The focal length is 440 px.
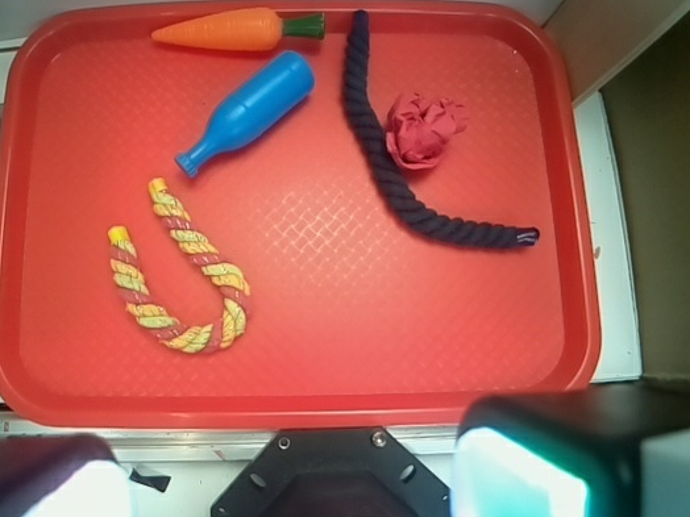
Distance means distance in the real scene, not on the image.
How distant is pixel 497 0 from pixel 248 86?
0.203m

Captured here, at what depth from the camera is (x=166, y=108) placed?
0.304m

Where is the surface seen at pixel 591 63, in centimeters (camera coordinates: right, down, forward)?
(17.1, -13.5, 31.0)

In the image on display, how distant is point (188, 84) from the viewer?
309 millimetres

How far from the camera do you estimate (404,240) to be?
1.012 ft

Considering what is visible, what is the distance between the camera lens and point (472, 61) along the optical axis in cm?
34.2

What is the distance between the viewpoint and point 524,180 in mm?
328

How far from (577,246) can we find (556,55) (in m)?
0.145

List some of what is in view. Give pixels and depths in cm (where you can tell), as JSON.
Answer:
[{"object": "red tray", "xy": [41, 357], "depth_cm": 26.3}, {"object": "dark blue rope", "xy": [402, 182]}, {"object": "blue bottle", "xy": [248, 109], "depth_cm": 28.7}, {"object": "red paper", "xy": [423, 129], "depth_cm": 28.2}]

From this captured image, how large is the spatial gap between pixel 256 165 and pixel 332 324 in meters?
0.123

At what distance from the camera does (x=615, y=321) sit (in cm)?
32.6

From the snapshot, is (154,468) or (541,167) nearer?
(154,468)

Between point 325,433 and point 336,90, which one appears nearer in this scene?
point 325,433

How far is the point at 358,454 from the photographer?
0.264 metres

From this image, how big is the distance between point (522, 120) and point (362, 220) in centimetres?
14.5

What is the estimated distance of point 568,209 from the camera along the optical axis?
0.316 metres

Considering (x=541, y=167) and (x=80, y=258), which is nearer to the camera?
(x=80, y=258)

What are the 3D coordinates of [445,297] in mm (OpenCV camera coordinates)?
(69, 27, 305)
